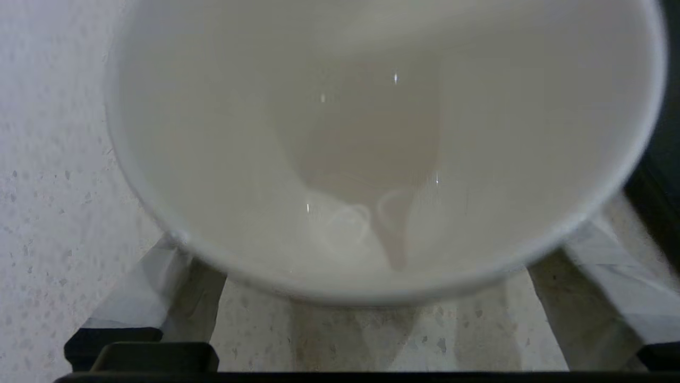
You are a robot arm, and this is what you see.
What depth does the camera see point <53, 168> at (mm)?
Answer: Close to 184 millimeters.
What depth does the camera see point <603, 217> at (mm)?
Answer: Close to 140 millimeters.
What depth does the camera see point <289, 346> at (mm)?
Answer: Close to 137 millimeters.
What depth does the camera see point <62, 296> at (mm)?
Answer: Close to 156 millimeters.
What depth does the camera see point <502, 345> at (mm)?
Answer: Close to 128 millimeters.
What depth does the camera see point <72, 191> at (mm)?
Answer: Close to 177 millimeters.
